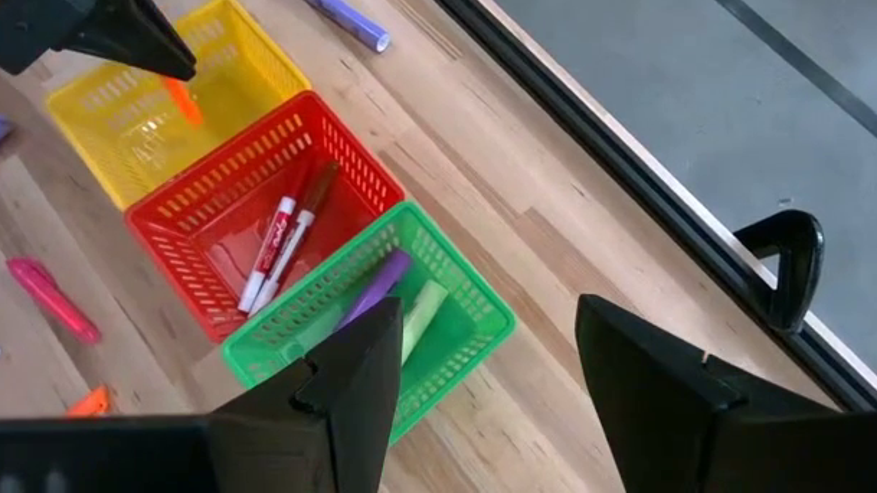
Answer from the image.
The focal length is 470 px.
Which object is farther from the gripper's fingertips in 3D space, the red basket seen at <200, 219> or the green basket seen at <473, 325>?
The red basket.

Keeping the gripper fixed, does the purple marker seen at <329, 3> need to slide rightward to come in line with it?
Yes.

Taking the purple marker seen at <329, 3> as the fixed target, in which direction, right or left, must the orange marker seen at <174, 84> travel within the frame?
Right.

